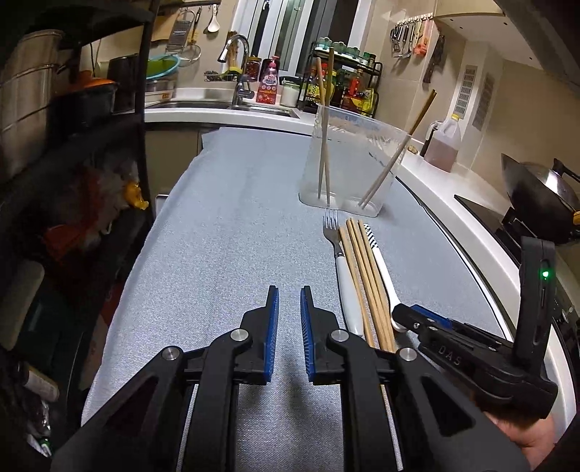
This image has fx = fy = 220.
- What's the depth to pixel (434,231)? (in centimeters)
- Roughly 37.7 cm
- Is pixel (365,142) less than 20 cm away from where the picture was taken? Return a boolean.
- False
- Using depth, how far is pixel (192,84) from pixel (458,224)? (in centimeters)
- Roughly 137.8 cm
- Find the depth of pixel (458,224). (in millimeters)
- Roughly 343 mm
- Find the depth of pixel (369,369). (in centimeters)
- Roughly 6.0 cm
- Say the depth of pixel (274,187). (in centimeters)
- Roughly 37.4 cm
